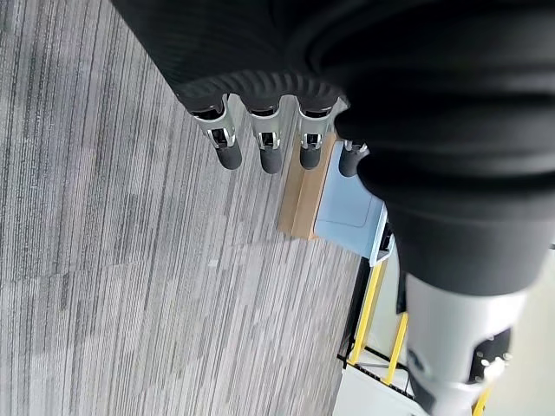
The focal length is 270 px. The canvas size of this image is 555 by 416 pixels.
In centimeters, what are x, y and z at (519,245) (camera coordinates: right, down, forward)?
(4.6, 0.4, 5.3)

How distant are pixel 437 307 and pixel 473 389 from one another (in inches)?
0.92

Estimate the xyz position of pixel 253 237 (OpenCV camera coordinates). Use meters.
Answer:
(-0.100, 0.045, 0.908)

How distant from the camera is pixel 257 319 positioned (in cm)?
106.8

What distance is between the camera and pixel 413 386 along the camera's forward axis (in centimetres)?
8.3

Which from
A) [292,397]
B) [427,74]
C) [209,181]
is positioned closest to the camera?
[427,74]

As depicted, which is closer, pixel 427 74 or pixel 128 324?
pixel 427 74

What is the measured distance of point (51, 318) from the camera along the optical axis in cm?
51.4

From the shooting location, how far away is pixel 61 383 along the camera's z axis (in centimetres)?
55.9

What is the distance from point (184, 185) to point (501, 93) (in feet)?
2.202

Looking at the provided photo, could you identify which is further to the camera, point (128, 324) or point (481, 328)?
point (128, 324)

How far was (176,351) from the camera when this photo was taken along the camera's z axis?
31.08 inches

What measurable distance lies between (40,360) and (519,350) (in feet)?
7.283

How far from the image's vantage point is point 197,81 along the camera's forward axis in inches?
3.47

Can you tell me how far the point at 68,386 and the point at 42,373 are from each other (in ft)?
0.237

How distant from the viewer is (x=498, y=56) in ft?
0.134

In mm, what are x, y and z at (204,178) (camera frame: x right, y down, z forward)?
(-202, -116, 692)

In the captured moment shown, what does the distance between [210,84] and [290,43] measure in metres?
0.037

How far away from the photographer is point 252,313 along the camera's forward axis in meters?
1.030

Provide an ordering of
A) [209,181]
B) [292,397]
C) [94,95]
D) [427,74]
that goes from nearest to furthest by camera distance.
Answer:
1. [427,74]
2. [94,95]
3. [209,181]
4. [292,397]

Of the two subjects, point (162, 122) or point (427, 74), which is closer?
point (427, 74)

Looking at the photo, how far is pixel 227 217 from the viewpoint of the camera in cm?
79.2

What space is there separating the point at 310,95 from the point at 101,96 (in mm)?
527
